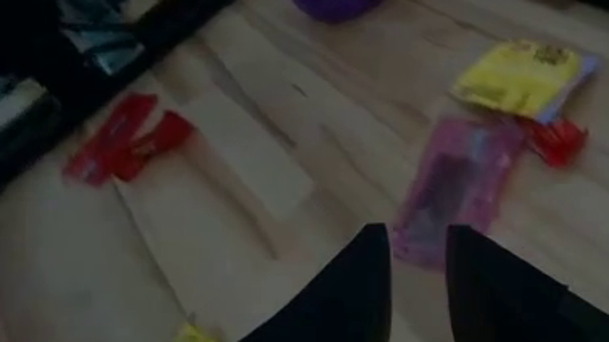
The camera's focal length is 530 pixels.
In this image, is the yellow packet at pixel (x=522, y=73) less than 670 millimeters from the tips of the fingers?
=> yes
